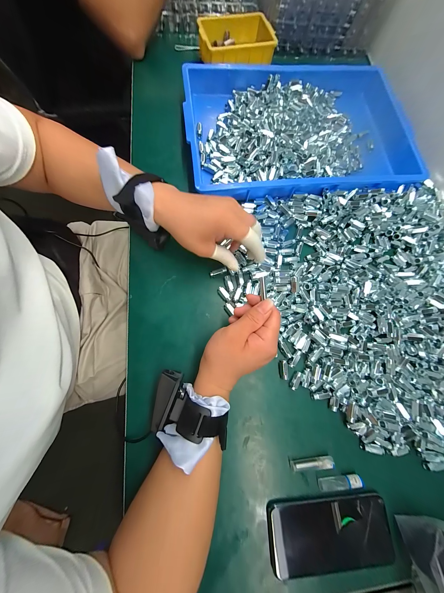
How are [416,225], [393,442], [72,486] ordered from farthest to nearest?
[72,486] → [416,225] → [393,442]

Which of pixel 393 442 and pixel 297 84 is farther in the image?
pixel 297 84

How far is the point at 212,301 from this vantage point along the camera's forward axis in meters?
0.317

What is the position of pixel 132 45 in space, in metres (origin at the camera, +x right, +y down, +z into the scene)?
(-0.188, -0.530, 0.414)

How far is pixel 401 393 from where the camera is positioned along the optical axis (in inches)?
11.35

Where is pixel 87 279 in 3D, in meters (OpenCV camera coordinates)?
(-0.268, -0.034, 0.391)

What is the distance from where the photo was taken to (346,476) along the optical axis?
0.265 meters

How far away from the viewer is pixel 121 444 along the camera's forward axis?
53.5 centimetres

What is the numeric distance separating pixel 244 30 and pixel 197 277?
1.758 feet

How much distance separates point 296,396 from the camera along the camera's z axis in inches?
11.63

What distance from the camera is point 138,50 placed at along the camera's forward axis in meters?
0.424

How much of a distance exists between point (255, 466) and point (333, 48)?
2.906 ft

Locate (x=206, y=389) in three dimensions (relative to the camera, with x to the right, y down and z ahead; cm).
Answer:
(-1.7, 10.7, 22.5)

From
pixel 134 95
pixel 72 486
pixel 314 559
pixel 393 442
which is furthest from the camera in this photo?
pixel 134 95

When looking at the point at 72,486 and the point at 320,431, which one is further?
the point at 72,486

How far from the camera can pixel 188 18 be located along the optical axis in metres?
0.461

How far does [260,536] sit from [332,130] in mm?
685

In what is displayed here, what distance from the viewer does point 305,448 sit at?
27.5cm

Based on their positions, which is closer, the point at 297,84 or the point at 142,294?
the point at 142,294

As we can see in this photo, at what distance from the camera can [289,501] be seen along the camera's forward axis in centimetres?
25.7

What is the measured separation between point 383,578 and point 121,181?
0.585 m

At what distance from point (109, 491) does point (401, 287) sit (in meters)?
0.724

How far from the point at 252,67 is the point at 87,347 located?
2.120 feet
